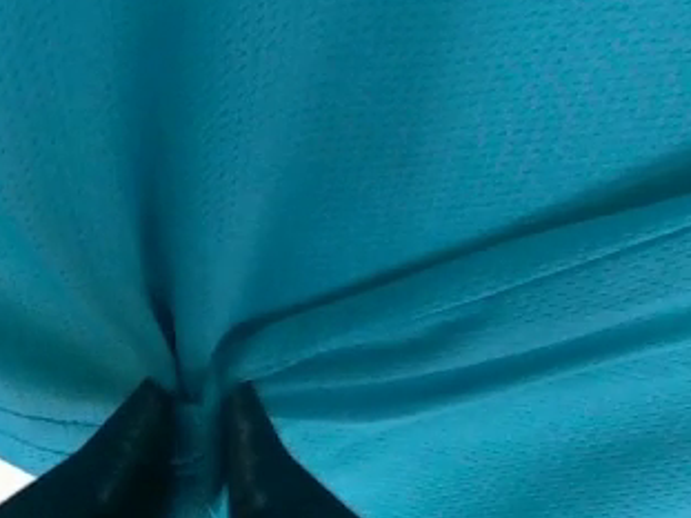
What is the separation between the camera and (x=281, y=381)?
0.134 m

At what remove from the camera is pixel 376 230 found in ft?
0.404

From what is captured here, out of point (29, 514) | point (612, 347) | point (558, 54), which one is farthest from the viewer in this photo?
point (612, 347)

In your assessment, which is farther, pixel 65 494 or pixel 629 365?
pixel 629 365

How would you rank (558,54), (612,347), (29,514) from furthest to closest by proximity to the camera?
(612,347) > (558,54) > (29,514)

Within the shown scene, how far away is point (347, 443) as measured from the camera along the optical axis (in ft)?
0.487

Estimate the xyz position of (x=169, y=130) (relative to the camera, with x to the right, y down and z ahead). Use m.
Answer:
(-0.022, -0.016, 0.108)

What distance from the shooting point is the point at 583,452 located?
0.159 metres

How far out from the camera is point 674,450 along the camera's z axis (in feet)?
0.520

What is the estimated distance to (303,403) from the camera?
5.39 inches

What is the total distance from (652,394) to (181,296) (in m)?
0.081

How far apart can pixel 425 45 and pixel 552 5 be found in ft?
0.049

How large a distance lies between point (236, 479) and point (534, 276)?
0.178ft

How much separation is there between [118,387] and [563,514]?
3.42 inches

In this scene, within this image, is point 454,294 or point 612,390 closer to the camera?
point 454,294

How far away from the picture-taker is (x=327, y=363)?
0.444ft

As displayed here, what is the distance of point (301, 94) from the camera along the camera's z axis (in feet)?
0.353

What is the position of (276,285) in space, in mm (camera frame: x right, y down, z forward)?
(-10, 4, 127)

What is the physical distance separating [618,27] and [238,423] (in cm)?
6.9

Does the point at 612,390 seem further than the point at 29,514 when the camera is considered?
Yes

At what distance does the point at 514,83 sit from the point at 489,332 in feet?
0.130

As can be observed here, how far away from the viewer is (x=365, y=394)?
13.9 centimetres

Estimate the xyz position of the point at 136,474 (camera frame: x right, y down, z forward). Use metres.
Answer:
(-0.024, 0.025, 0.098)
